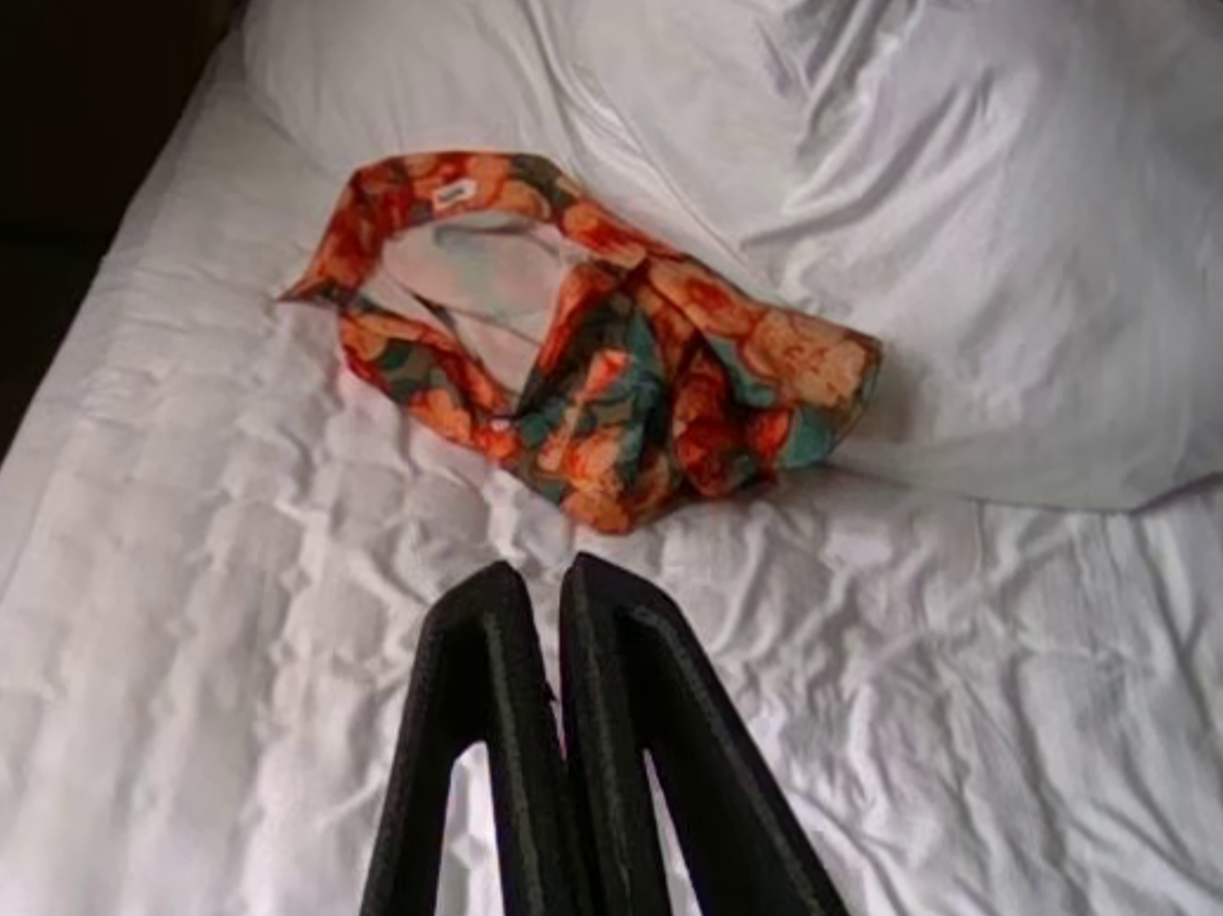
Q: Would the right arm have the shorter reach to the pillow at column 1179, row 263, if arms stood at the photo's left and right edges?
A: Yes.
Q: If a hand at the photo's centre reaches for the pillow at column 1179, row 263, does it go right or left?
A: Right.
